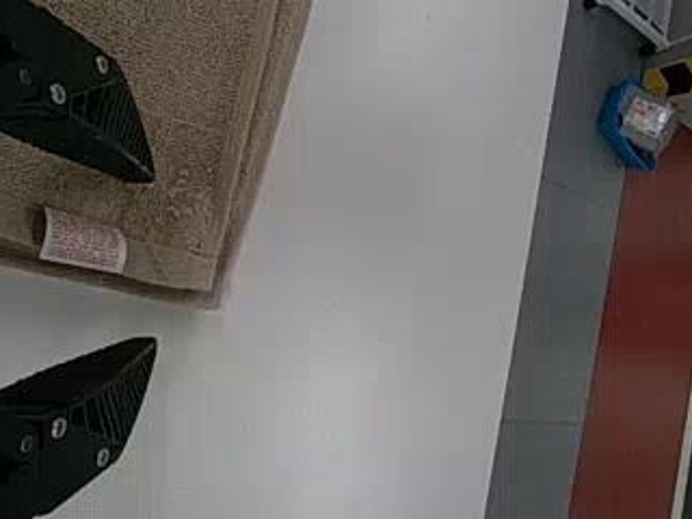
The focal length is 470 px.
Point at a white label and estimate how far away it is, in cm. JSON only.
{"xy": [85, 241], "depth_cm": 16.3}
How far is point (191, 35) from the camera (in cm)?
19.9
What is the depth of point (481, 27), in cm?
29.6
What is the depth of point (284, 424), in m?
0.243
